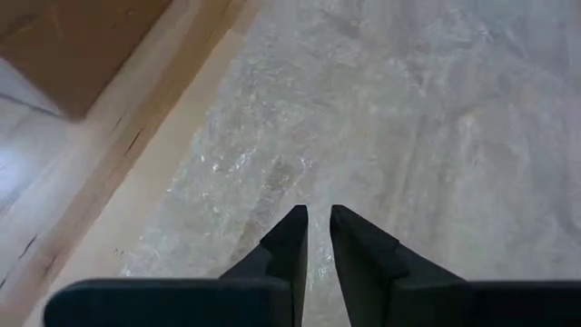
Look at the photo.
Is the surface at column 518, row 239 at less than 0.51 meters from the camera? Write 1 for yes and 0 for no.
1
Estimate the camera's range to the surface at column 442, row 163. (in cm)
I'd say 24.1 centimeters.
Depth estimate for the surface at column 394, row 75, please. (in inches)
10.7 inches or so.
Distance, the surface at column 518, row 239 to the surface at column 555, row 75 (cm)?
Best guess: 19.3 centimeters.
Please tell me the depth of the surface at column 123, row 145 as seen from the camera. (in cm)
The surface at column 123, row 145 sits about 21.4 centimeters away.
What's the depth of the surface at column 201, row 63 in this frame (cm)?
About 25.2 centimeters from the camera.
